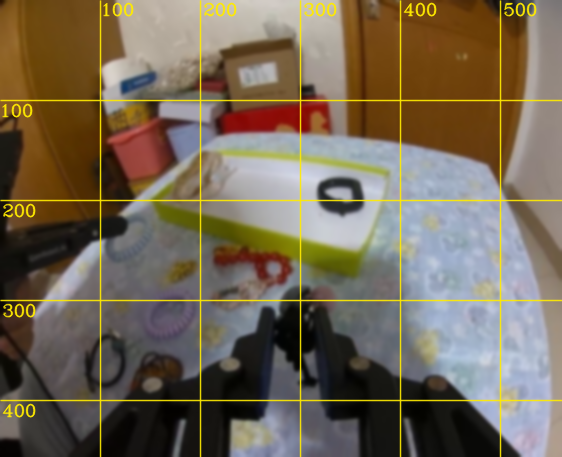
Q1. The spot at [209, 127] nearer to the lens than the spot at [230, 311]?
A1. No

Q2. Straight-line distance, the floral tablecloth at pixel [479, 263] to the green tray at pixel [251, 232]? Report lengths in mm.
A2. 239mm

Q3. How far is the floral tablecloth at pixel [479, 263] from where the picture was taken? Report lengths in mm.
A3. 203mm

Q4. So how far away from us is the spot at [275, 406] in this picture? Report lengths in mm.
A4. 142mm

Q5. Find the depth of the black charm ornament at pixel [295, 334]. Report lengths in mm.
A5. 105mm

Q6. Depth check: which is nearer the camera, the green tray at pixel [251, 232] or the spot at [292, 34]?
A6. The green tray at pixel [251, 232]

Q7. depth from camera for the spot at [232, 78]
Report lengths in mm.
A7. 778mm

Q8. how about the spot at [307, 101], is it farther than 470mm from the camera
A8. Yes

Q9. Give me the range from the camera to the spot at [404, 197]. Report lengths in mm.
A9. 301mm

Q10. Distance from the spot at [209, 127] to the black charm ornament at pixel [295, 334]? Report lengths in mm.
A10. 883mm

